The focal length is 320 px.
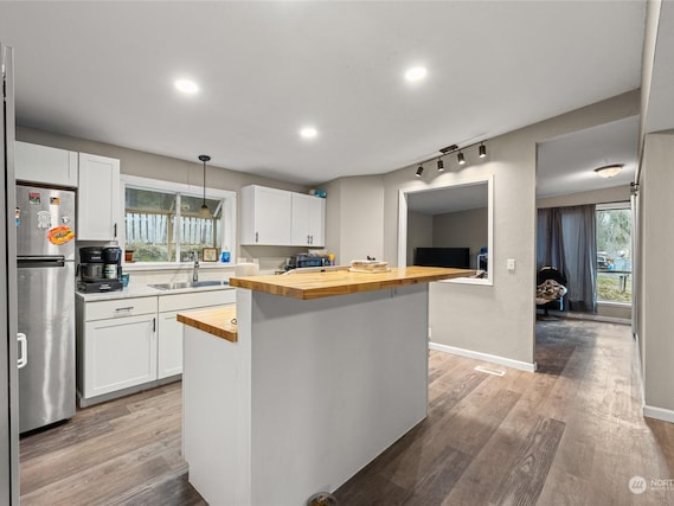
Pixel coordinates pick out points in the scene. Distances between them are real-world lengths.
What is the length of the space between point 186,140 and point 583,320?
700 cm

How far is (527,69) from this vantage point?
224cm

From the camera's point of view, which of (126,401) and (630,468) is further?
(126,401)

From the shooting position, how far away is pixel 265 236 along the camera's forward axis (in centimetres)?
441

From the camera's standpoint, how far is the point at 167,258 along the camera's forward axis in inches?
152

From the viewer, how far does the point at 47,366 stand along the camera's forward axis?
2312mm

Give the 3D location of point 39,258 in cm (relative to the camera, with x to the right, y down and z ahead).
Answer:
(-215, 4, 231)

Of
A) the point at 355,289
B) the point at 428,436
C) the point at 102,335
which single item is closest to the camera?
the point at 355,289

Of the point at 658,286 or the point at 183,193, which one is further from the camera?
the point at 183,193

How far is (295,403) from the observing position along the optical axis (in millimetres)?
1469

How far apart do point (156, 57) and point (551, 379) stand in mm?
4228

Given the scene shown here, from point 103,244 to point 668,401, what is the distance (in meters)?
5.09

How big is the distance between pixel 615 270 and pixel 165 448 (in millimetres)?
7365

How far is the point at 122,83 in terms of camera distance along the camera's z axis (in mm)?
2208

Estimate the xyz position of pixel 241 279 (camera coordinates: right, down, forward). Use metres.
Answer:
(-0.39, 0.10, 1.30)

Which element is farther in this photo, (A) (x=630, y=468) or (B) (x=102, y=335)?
(B) (x=102, y=335)

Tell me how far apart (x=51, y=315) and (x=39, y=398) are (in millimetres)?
574

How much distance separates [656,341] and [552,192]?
4.35 m

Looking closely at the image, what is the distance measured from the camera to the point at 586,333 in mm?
4952

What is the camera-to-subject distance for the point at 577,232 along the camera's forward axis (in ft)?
19.7

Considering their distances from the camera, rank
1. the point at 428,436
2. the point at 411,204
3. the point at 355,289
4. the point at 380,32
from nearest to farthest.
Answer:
the point at 355,289
the point at 380,32
the point at 428,436
the point at 411,204

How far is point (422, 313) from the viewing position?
2.32 m

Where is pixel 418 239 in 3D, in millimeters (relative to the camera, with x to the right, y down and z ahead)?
(1733, -281, 6742)
